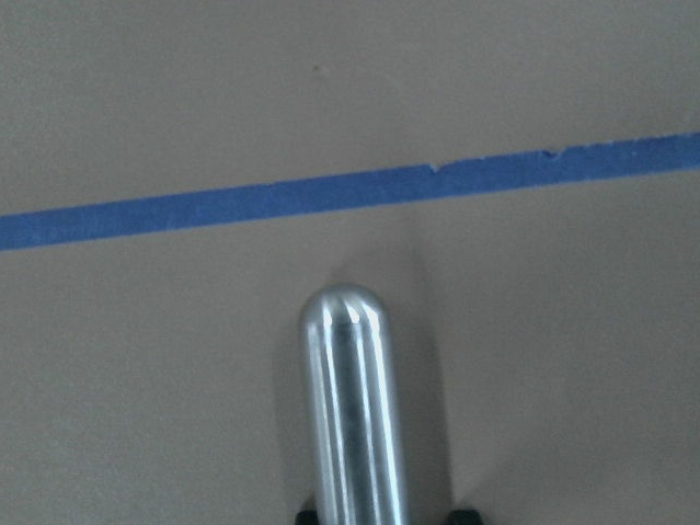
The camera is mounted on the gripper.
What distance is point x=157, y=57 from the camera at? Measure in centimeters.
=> ~14.0 cm
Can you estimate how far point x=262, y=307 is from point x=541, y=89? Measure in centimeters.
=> ~9.7 cm
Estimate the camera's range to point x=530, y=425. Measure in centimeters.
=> ~14.4 cm
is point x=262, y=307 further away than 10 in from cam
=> nope
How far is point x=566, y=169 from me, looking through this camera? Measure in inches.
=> ~5.5 in
